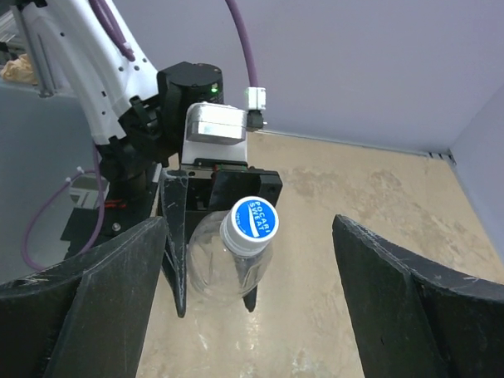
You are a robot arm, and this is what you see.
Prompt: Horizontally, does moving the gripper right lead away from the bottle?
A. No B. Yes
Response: B

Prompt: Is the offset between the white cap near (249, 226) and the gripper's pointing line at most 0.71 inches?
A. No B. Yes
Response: A

